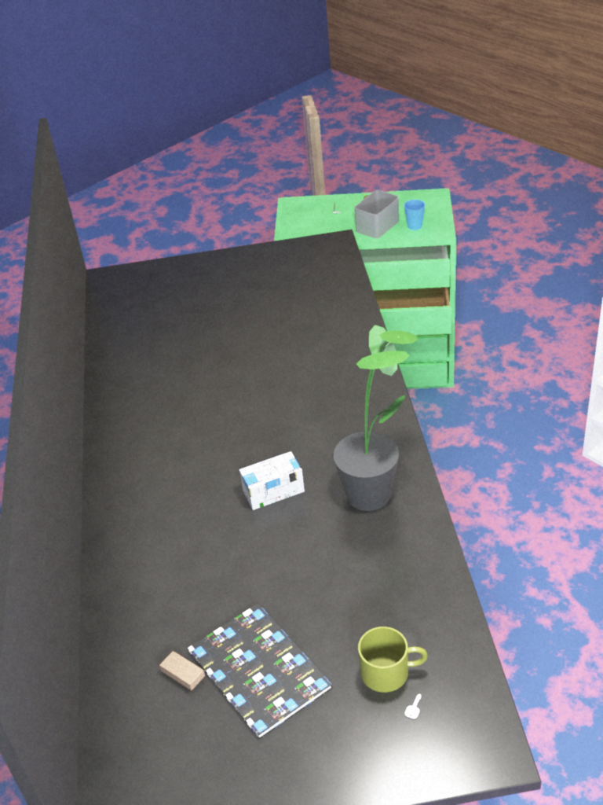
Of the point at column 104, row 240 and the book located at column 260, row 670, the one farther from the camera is the point at column 104, row 240.
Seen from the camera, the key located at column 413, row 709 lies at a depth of 1.9 m.
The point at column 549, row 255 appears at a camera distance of 4.1 m.
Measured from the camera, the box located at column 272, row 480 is 2.3 m away.
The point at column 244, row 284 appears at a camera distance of 3.0 m.
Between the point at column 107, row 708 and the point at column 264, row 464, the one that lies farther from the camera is the point at column 264, row 464.
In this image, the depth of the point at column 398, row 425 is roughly 2.5 m.
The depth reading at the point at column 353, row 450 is 2.3 m.
